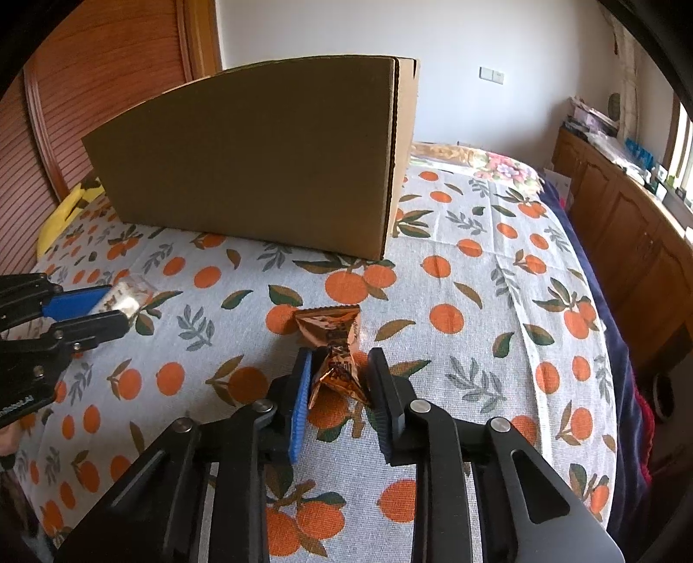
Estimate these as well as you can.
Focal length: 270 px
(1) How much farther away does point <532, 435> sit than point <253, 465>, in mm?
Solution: 39 millimetres
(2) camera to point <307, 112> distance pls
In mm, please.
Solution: 105 millimetres
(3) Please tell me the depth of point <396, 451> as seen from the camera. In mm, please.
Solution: 65 millimetres
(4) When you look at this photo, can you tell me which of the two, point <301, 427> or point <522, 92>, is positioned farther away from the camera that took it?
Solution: point <522, 92>
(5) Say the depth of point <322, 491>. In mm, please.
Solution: 86 millimetres
